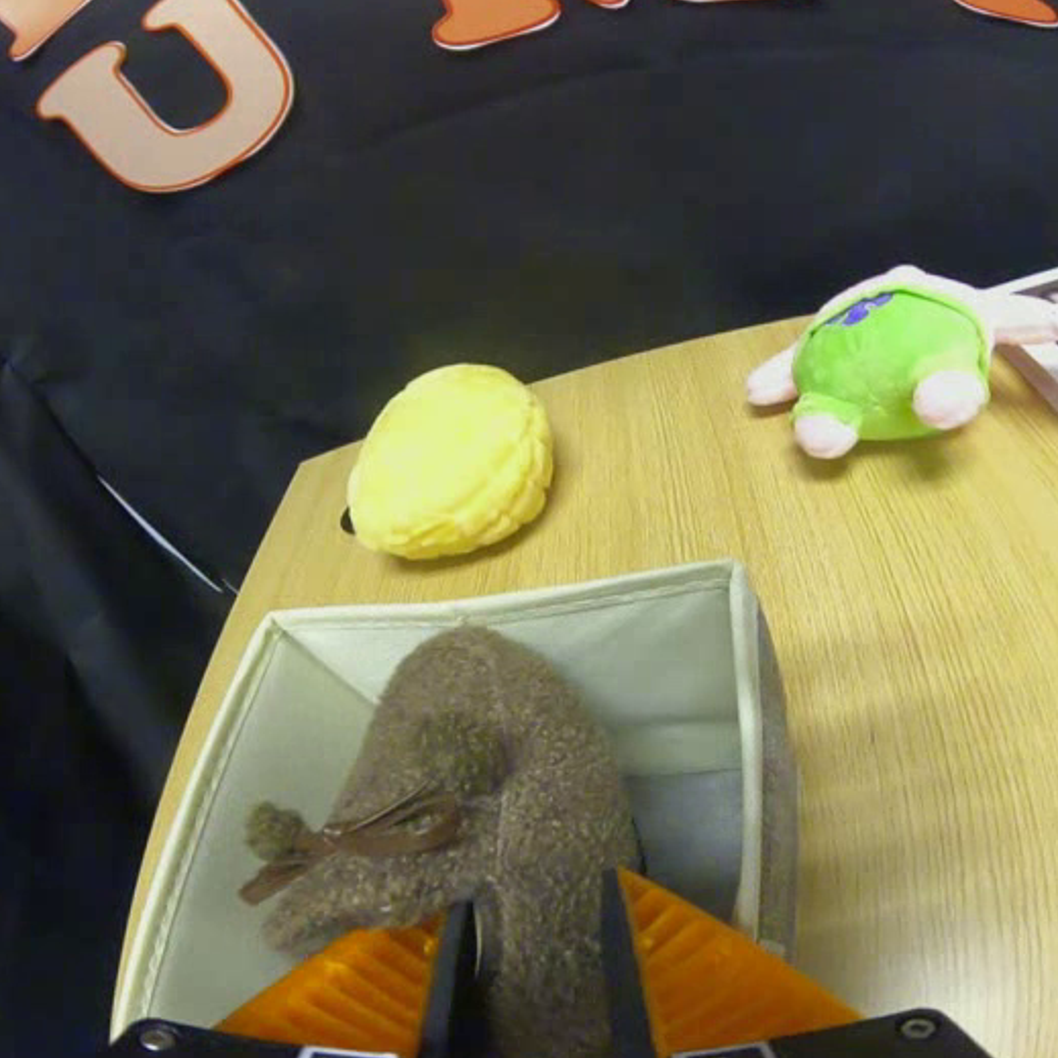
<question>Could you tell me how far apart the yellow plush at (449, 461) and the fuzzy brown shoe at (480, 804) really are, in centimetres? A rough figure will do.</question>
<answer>around 32cm</answer>
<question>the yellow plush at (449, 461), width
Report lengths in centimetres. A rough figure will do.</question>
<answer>around 15cm</answer>
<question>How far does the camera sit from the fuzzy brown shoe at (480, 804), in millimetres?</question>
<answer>around 147mm</answer>
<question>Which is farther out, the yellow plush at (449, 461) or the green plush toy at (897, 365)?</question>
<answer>the yellow plush</answer>
